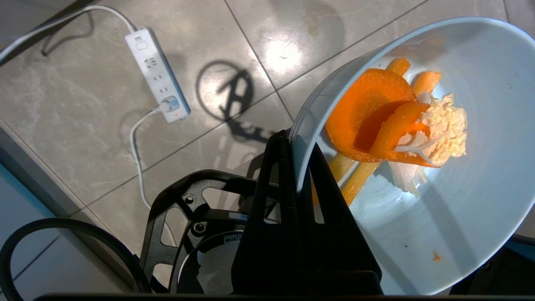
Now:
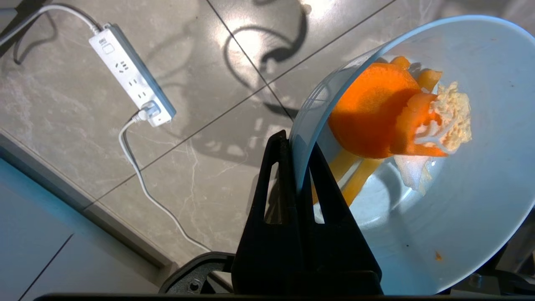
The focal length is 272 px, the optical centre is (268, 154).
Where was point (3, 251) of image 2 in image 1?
out of view
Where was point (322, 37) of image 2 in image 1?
[324, 54]
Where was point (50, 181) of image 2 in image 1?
[38, 183]
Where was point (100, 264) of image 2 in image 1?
[83, 274]
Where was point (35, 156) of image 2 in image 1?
[30, 153]
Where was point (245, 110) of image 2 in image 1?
[255, 114]
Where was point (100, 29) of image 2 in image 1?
[136, 29]
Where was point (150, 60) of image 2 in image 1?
[175, 61]
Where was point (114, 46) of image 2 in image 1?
[147, 43]
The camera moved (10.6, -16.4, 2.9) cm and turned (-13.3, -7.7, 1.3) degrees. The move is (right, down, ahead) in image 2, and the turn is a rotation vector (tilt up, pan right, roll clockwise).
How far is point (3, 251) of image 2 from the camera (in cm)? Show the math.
Same point in image 1: out of view, so can't triangulate
Depth ≈ 58.2 cm
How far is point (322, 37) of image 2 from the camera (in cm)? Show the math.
Same point in image 1: (324, 54)
Lens distortion: small
Without the rotation = (324, 54) rotated by (13.3, 7.7, -1.3) degrees = (370, -34)
Disparity in y = -34 - 37 = -71 px
Pixels from centre = -34 - 154 = -188 px
Depth = (focal length · move down - pixels from centre · move ahead) / disparity = (272 · (-16.4) - (-188) · 2.9) / (-71) = (-4460.8 - (-545.2)) / (-71) = -3915.6 / (-71) = 55.1 cm
